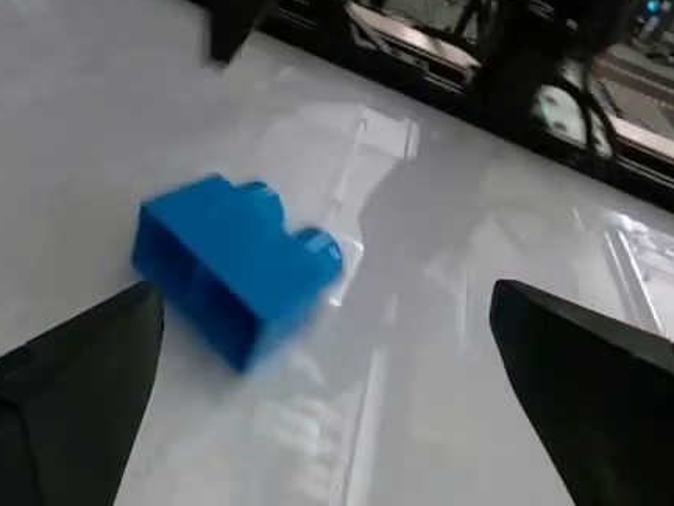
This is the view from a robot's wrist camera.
Determine whether the gripper is lined up with the blue block to a tolerance of 1 centimeter. True or false?
False
In gripper-forward terms, how far away is the blue block from the tips? (Unit: centimeters)
6.1 centimeters
